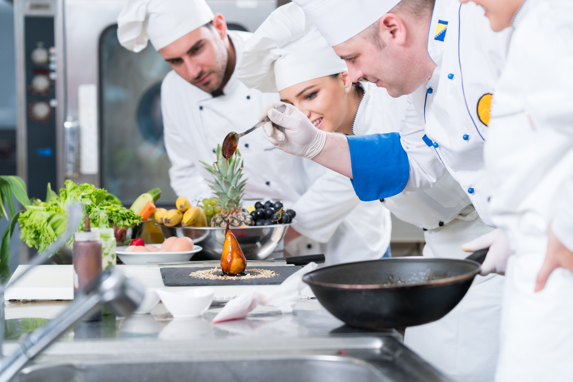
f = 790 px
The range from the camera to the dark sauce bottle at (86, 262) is 1.29 m.
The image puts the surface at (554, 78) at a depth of 1.09 m.
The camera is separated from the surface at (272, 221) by 2.05 m.
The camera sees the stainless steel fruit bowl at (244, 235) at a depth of 1.98 m.
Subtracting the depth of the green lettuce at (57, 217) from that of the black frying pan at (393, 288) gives -0.68 m.
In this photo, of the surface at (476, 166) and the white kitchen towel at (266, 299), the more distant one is the surface at (476, 166).
